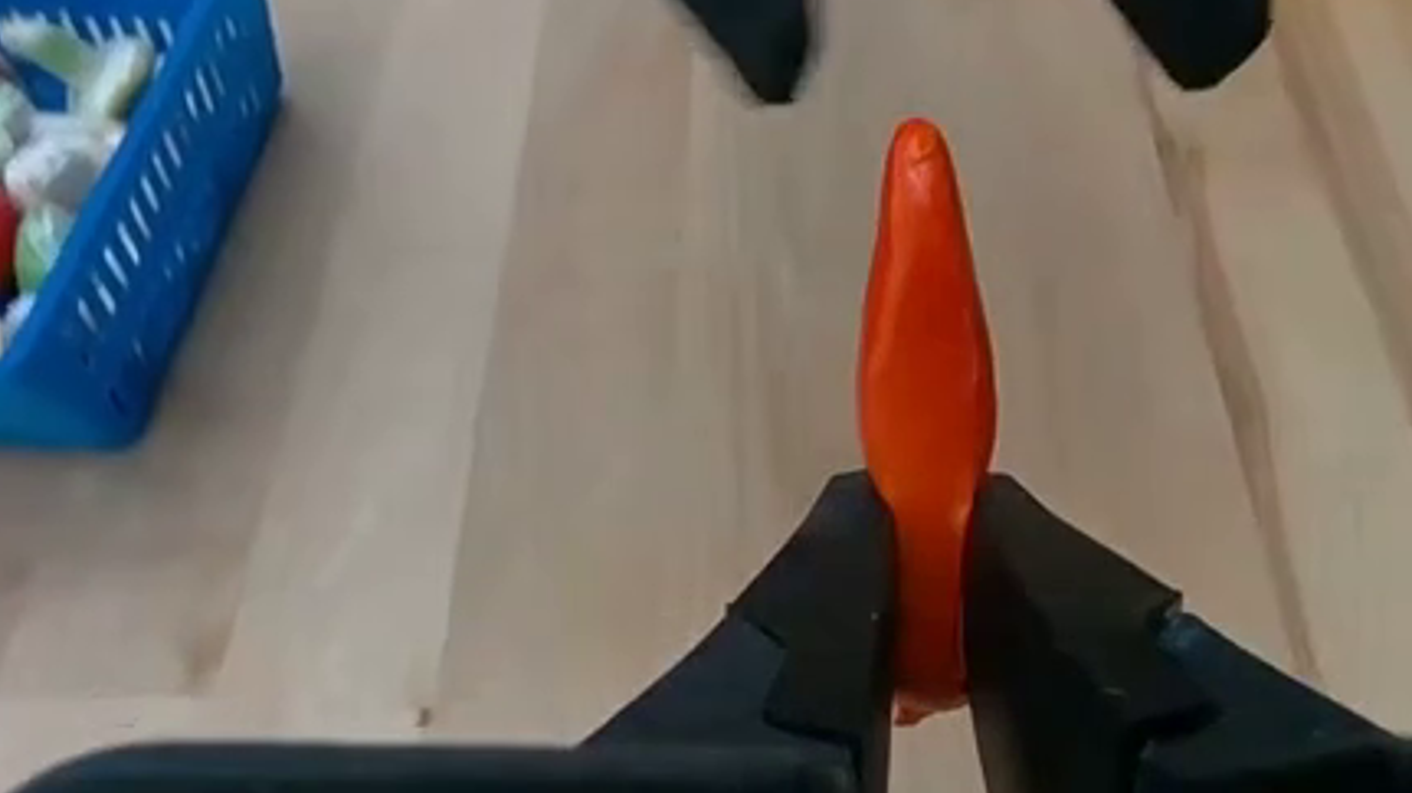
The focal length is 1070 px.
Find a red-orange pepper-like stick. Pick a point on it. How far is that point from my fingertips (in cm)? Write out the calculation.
Where the fingertips would meet: pixel (922, 543), depth: about 11.0 cm
Red-orange pepper-like stick: pixel (922, 348), depth: about 9.5 cm
Forward = object depth - fingertip depth = 9.5 - 11.0 = -1.5 cm
Right of the fingertips: about -0.1 cm
Down from the fingertips: about -2.0 cm
Straight-line distance = sqrt(forward^2 + right^2 + down^2) = sqrt((-1.5)^2 + (-0.1)^2 + (-2.0)^2) = 2.5 cm
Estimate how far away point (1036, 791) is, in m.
0.077
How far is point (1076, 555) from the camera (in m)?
0.086
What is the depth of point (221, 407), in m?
0.259
